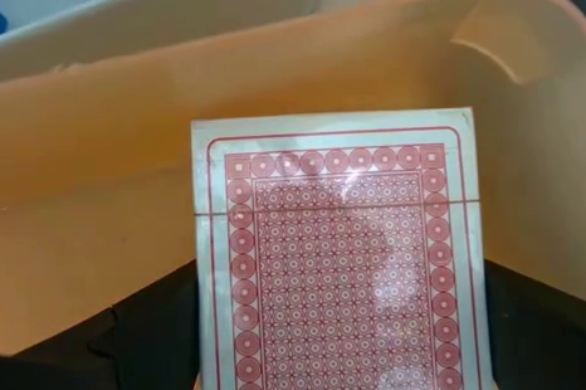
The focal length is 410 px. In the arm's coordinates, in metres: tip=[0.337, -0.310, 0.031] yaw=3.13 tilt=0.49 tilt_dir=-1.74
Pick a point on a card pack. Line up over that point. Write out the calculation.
Card pack: at (342, 238)
Going straight down, the gripper lands at: (338, 273)
Offset right in the picture: about -0.003 m
Offset up in the picture: about 0.009 m
Picture right, in the arm's axes = (cos(yaw), sin(yaw)) = (cos(3.13), sin(3.13)) = (-1.000, 0.012)
Picture up, in the arm's axes = (-sin(yaw), cos(yaw)) = (-0.012, -1.000)
Move = offset right * picture right + offset up * picture up = -0.003 * (-1.000, 0.012) + 0.009 * (-0.012, -1.000) = (0.003, -0.009) m
Goal = tip + move = (0.337, -0.310) + (0.003, -0.009) = (0.340, -0.319) m
Length of the move = sqrt(0.003^2 + (-0.009)^2) = 0.009 m
Lined up before the move (within 0.02 m)? 0.009 < 0.02, so yes
